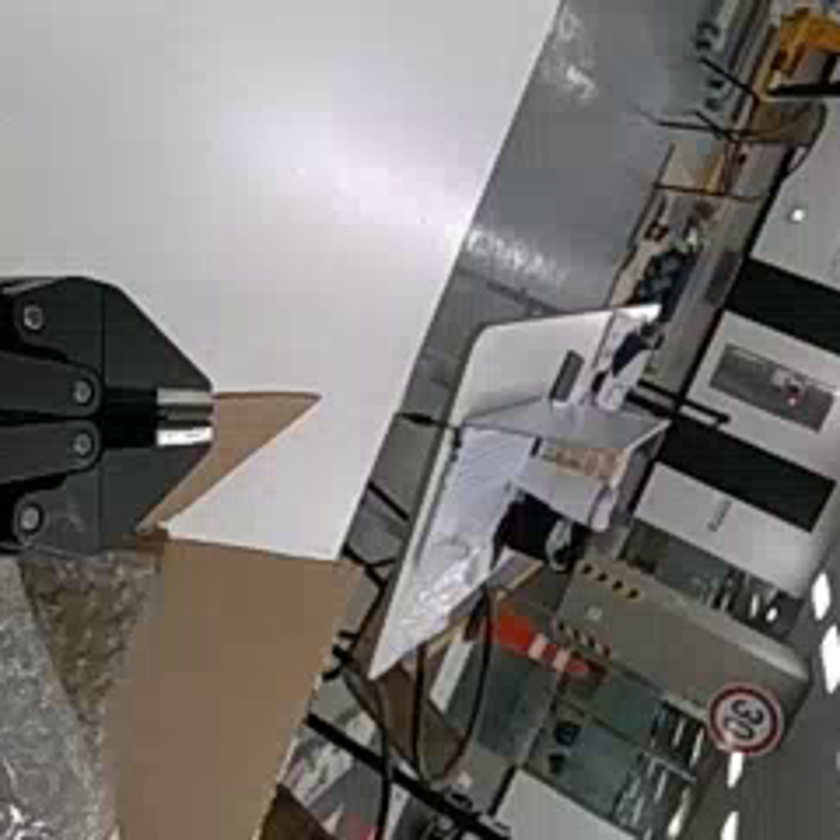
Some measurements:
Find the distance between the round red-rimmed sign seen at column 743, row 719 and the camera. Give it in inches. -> 182.4 inches
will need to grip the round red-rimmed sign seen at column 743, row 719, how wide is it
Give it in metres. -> 0.435 metres
